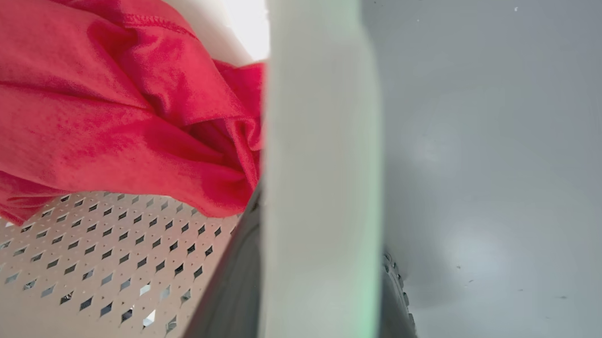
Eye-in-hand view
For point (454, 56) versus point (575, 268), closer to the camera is point (454, 56).
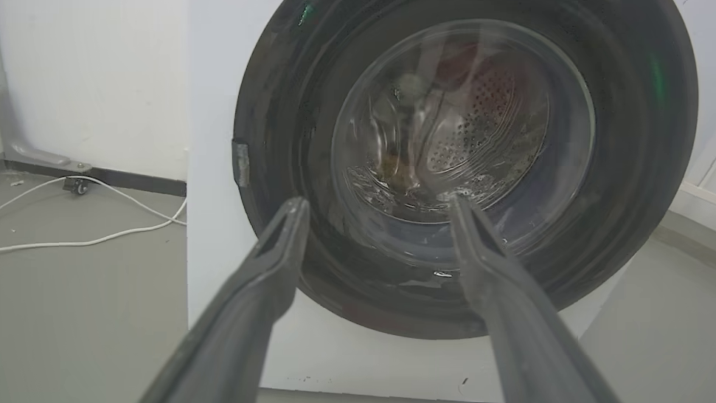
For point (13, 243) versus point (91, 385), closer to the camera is point (91, 385).
